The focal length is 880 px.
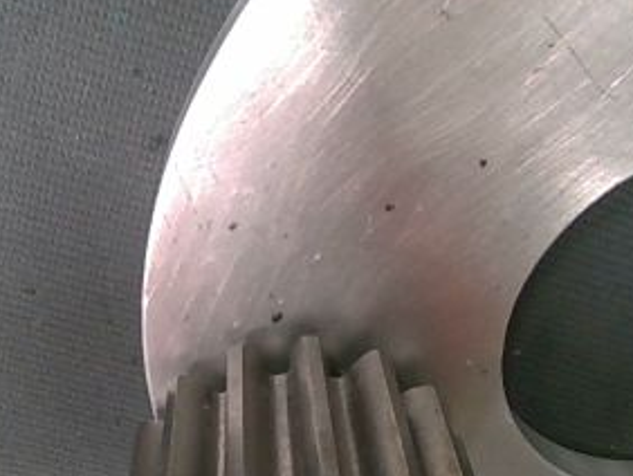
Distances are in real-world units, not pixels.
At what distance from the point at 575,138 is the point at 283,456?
4.6cm

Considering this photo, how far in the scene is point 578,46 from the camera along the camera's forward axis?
3.66 inches

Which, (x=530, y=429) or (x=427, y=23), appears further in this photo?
(x=530, y=429)

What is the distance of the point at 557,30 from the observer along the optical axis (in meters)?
0.092

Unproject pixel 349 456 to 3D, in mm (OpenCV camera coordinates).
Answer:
(3, 22, 88)

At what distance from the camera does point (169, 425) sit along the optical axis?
0.304 ft

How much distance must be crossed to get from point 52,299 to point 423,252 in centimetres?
4.6

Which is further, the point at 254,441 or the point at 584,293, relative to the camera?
the point at 584,293

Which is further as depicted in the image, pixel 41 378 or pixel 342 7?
pixel 41 378

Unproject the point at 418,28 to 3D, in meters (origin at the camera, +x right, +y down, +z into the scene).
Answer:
(0.010, -0.020, 0.088)

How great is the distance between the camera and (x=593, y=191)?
0.102 meters

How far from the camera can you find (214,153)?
93mm

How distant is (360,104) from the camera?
0.090 m

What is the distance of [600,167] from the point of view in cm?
10.0

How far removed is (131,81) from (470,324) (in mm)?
49

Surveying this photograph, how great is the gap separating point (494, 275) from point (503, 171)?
0.014 metres

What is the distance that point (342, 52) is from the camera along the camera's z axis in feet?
0.290

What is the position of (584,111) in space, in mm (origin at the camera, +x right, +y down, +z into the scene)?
(28, -13, 96)

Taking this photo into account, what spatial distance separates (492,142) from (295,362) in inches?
1.23

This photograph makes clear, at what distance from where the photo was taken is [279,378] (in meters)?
0.098

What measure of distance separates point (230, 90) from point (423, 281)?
0.031 meters
